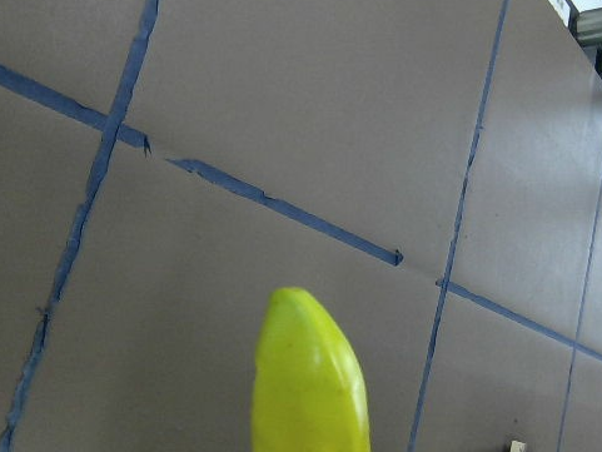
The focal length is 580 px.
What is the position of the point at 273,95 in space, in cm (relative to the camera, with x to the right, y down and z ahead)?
(-2.0, -9.5, 42.1)

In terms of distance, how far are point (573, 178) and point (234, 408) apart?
651mm

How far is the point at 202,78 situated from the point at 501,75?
424 mm

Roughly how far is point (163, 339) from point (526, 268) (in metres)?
0.54

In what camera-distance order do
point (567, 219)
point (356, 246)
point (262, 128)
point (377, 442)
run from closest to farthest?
point (262, 128), point (356, 246), point (377, 442), point (567, 219)

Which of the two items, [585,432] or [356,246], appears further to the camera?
[585,432]

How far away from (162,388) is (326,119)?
23.6 centimetres

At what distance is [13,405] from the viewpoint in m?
0.30

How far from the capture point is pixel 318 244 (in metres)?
0.47

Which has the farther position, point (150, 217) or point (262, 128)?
point (262, 128)

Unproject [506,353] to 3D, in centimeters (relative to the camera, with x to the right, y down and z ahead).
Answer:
(24.9, 15.5, 72.3)

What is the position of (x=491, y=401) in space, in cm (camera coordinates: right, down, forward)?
(22.3, 20.6, 69.9)

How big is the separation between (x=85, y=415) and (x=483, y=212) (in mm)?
481

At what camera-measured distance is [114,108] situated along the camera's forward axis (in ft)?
1.09

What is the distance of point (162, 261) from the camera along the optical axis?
0.36m

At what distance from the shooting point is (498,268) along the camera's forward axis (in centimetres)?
69.6

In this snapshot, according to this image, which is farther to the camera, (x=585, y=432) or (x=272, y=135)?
(x=585, y=432)

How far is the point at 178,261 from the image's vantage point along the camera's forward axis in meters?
0.37

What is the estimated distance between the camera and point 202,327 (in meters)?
0.39

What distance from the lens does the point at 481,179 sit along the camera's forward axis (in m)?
0.65

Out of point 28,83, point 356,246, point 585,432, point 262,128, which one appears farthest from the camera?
point 585,432

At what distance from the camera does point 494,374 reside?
0.70 m

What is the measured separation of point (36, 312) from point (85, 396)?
0.06 metres
